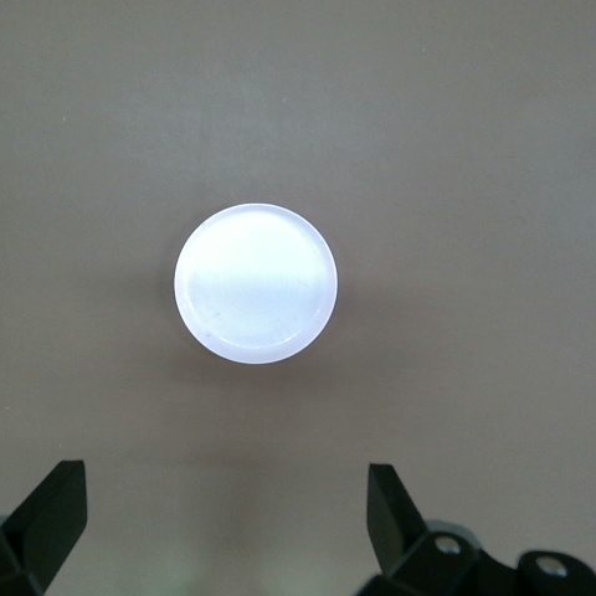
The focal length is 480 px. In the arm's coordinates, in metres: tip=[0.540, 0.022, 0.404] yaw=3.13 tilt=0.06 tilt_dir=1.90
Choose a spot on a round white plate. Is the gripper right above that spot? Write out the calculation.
Round white plate: pixel (255, 276)
Going straight down, the gripper lands at: (242, 290)
Gap right in the image ≈ 0.016 m
Gap up in the image ≈ 0.016 m
Image right, in the arm's axes = (cos(yaw), sin(yaw)) = (cos(3.13), sin(3.13)) = (-1.000, 0.012)
Image up, in the arm's axes = (-sin(yaw), cos(yaw)) = (-0.012, -1.000)
Move = gap right × image right + gap up × image up = 0.016 × (-1.000, 0.012) + 0.016 × (-0.012, -1.000) = (-0.016, -0.016) m
Goal = tip + move = (0.540, 0.022) + (-0.016, -0.016) = (0.524, 0.006) m
Distance to move = √((-0.016)² + (-0.016)²) = 0.023 m
Lined up (within 0.02 m)? 0.023 ≥ 0.02, so no
